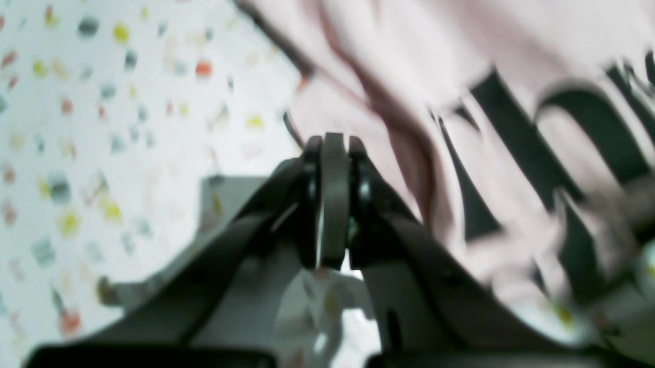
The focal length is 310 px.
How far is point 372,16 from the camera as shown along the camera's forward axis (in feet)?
0.61

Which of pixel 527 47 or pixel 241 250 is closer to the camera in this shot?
pixel 241 250

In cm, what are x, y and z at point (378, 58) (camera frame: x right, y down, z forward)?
(3.0, -7.3, 18.0)

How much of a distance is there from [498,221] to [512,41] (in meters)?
0.11

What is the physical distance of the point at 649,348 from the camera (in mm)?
157

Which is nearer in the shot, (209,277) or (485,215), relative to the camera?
(209,277)

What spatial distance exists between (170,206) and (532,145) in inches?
8.33

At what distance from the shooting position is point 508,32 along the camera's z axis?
0.18 metres

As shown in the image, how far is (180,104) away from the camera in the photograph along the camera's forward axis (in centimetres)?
19.2

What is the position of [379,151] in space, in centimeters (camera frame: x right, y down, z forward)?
(3.0, -1.8, 17.5)

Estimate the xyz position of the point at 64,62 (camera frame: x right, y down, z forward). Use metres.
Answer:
(-0.170, -0.078, 0.200)

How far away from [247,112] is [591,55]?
205 mm

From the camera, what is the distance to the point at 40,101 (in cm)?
19.6

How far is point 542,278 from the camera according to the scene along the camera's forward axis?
16.8 cm

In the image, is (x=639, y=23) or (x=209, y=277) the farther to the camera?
(x=639, y=23)

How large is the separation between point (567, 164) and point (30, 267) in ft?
1.02

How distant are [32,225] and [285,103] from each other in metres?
0.17

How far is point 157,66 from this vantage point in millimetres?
197

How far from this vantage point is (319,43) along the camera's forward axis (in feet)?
0.62

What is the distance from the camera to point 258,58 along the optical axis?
19.4 cm

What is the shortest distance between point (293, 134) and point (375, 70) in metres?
0.06
